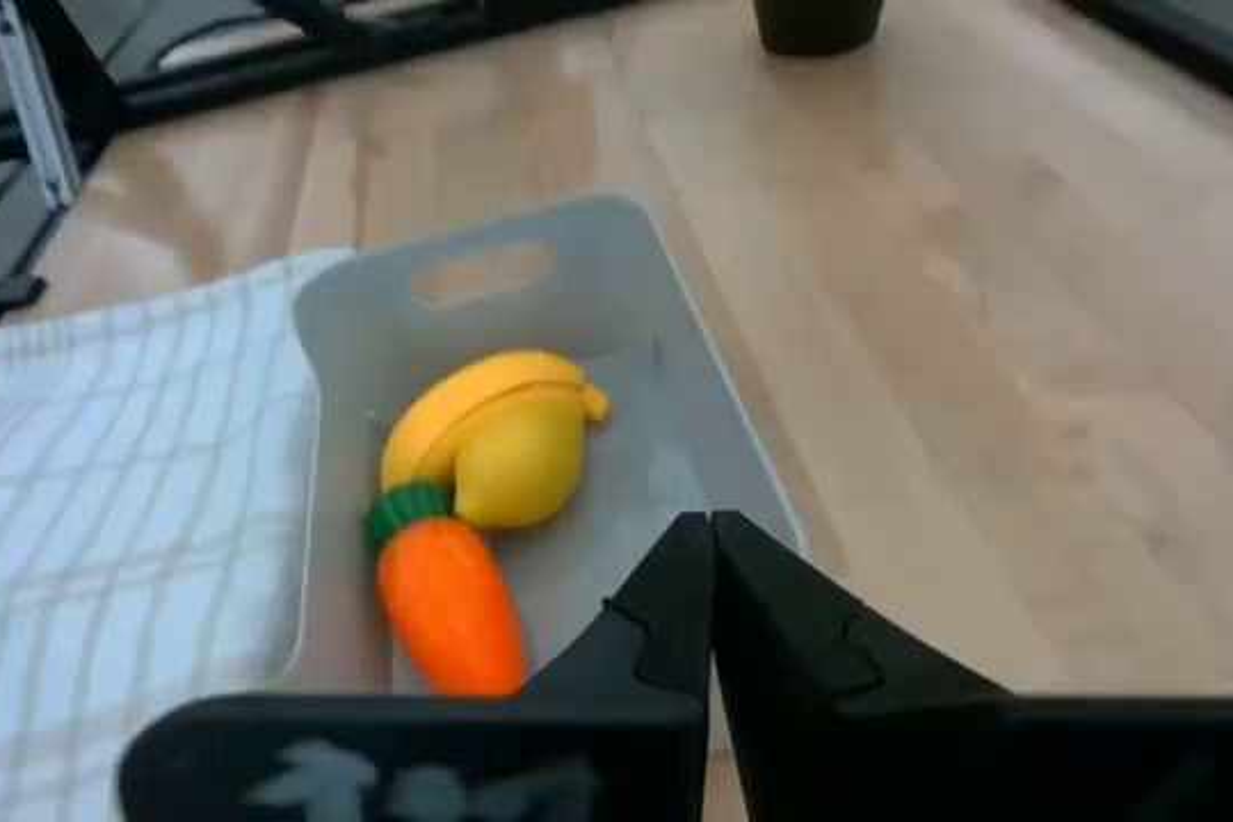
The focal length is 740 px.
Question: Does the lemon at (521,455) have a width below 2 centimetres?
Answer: No.

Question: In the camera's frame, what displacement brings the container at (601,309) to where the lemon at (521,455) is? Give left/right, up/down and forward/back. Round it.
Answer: Left by 3 centimetres / down by 6 centimetres / back by 7 centimetres.

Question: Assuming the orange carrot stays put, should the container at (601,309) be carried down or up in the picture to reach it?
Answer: Down.

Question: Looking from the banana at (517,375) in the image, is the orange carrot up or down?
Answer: Down.

